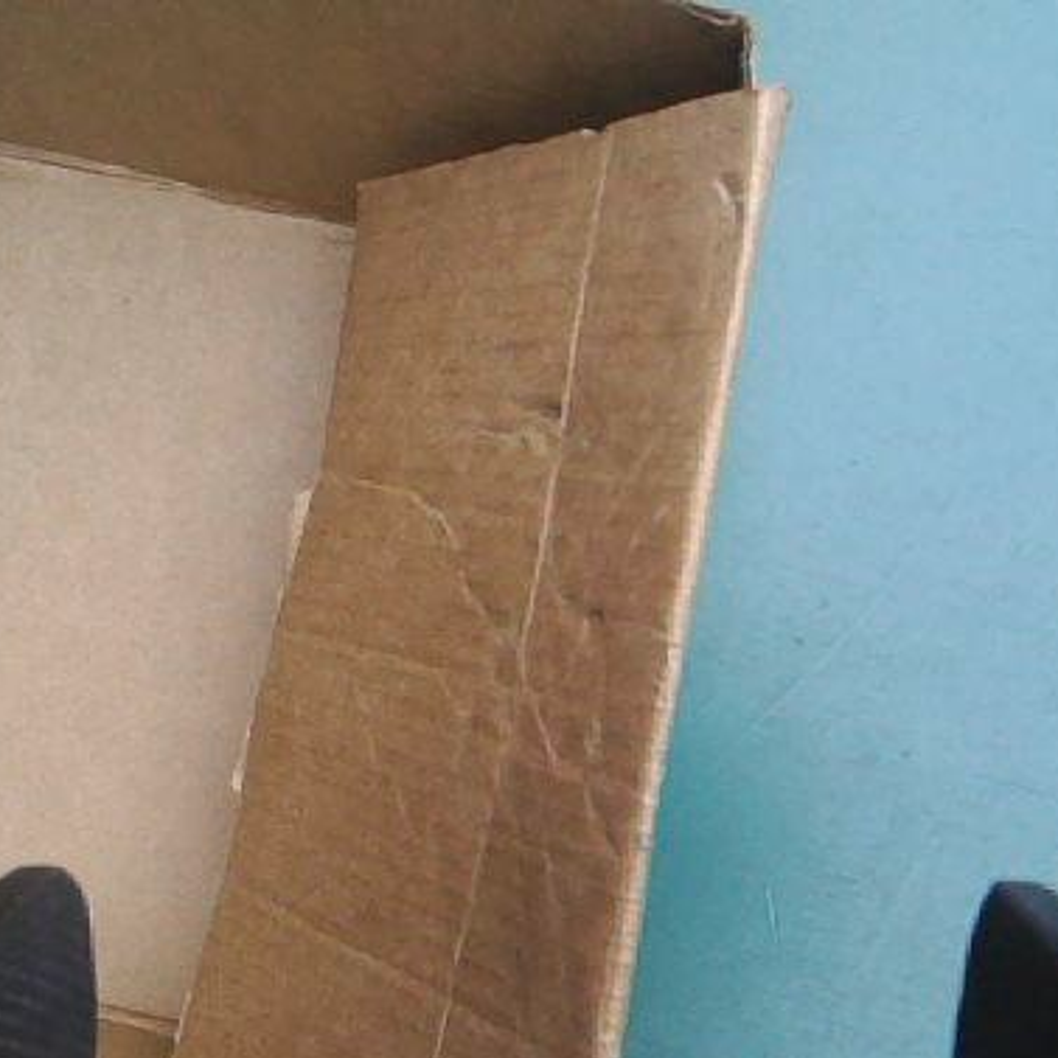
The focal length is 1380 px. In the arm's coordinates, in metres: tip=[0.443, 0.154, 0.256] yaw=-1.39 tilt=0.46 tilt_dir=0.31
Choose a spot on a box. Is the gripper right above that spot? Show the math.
Box: pixel (169, 447)
Spot straight below the gripper: (564, 841)
Offset right in the image ≈ -0.086 m
Offset up in the image ≈ 0.082 m
Image right, in the arm's axes = (cos(yaw), sin(yaw)) = (cos(-1.39), sin(-1.39)) = (0.180, -0.984)
Image up, in the arm's axes = (-sin(yaw), cos(yaw)) = (0.984, 0.180)
Move = offset right × image right + offset up × image up = -0.086 × (0.180, -0.984) + 0.082 × (0.984, 0.180) = (0.065, 0.099) m
New position = tip + move = (0.443, 0.154) + (0.065, 0.099) = (0.508, 0.253) m
Length of the move = √(0.065² + 0.099²) = 0.118 m
Lined up (within 0.02 m)? 0.118 ≥ 0.02, so no
